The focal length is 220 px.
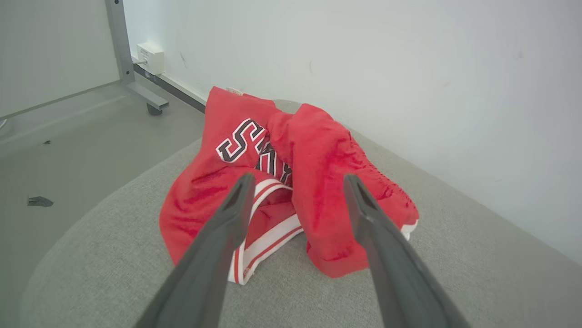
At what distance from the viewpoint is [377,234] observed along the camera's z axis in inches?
3.01

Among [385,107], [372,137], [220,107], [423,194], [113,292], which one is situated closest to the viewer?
[113,292]

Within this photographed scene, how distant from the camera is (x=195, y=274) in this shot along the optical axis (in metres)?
0.062

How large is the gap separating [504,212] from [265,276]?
709 mm

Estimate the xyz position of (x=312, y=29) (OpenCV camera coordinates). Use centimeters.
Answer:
(5.4, -36.4, 54.4)

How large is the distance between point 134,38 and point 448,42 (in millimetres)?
1023

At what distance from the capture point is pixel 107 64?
2.190 feet

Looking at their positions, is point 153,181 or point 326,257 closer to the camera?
point 326,257

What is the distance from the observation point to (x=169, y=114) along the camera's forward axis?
828 mm

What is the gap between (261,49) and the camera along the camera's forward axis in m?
0.622

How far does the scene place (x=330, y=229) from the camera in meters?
0.186

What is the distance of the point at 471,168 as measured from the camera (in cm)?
55.6

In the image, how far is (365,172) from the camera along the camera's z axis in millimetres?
219

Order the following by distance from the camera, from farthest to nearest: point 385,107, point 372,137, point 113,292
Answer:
point 372,137
point 385,107
point 113,292

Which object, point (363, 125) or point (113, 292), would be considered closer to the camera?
point (113, 292)

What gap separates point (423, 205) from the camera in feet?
1.182

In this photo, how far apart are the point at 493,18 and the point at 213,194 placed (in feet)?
1.980

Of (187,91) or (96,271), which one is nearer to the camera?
(96,271)

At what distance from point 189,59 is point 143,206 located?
0.691 metres

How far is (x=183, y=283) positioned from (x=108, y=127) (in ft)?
2.931

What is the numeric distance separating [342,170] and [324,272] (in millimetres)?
100

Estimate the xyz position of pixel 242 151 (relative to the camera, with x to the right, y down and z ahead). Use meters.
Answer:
(-0.049, -0.022, 0.220)

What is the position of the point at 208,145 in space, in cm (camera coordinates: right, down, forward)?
(-8.0, -2.7, 21.2)
